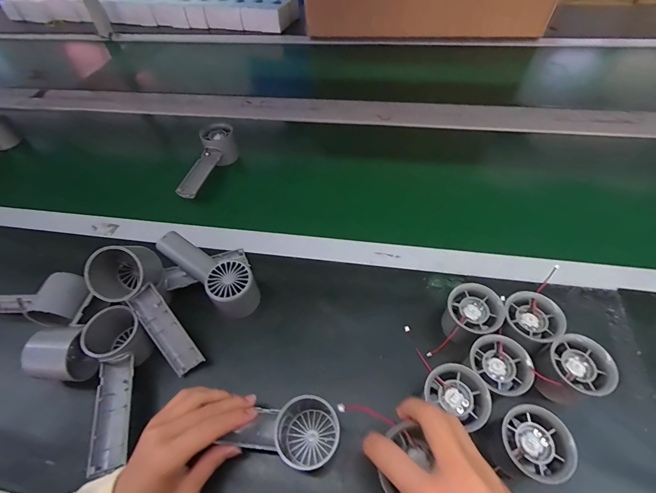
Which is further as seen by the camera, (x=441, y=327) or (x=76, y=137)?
(x=76, y=137)

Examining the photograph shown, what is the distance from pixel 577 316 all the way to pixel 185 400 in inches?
17.37

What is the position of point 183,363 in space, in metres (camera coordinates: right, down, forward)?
(-0.163, 0.132, 0.375)

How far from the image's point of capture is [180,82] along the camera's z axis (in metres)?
1.05

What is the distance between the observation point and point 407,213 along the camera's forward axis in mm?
728

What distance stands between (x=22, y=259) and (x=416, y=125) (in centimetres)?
69.1

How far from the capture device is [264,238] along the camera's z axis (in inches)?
19.26

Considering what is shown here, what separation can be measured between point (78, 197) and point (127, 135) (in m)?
0.19

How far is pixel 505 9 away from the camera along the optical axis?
884 millimetres

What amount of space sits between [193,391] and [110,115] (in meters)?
0.66

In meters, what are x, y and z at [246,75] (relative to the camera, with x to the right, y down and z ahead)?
(-0.304, -0.634, 1.225)

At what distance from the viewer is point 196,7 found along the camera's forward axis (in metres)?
0.90

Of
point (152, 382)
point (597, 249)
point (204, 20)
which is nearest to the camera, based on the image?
point (152, 382)

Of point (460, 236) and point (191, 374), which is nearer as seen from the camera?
point (191, 374)

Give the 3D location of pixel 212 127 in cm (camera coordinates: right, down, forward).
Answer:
(-20.2, -20.7, 57.6)

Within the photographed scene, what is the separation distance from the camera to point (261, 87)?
130.1 centimetres

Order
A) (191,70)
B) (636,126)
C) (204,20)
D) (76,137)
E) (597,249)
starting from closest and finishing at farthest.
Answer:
(636,126) < (597,249) < (76,137) < (204,20) < (191,70)

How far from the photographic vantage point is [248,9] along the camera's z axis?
951mm

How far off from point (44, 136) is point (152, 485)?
759mm

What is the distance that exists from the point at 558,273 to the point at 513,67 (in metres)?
0.82

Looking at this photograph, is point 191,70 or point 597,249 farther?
point 191,70

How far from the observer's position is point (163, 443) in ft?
0.88

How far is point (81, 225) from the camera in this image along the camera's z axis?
1.682 ft
